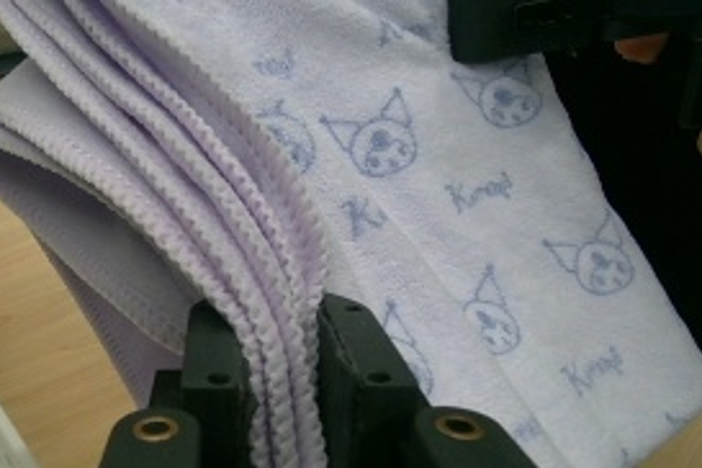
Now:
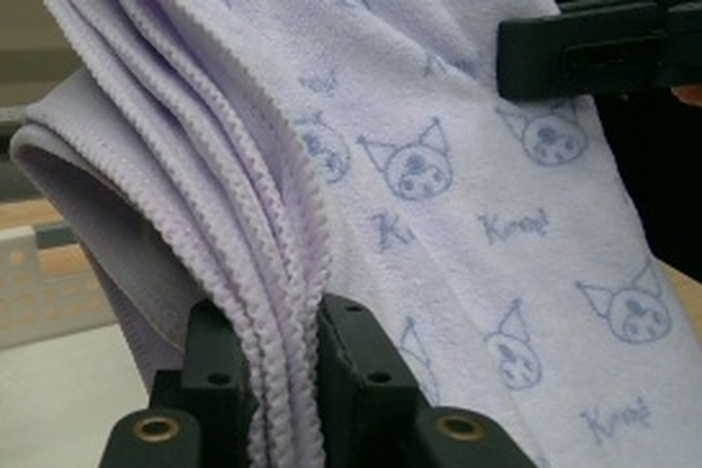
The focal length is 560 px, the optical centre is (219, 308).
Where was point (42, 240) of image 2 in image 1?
out of view
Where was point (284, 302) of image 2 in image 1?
moved
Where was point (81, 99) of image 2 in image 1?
moved
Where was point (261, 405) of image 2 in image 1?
moved
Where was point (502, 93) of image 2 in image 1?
moved
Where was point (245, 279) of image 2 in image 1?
moved
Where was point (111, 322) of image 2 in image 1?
out of view
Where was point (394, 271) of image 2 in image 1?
moved
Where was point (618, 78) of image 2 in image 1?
moved
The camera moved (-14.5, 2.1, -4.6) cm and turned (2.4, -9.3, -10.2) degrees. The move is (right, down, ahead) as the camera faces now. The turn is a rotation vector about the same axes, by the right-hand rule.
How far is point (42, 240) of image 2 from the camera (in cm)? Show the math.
In image 1: out of view, so can't triangulate
Estimated depth ~ 33.9 cm
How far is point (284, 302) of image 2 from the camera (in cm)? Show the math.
In image 1: it moved, so can't triangulate
Estimated depth ~ 9.8 cm
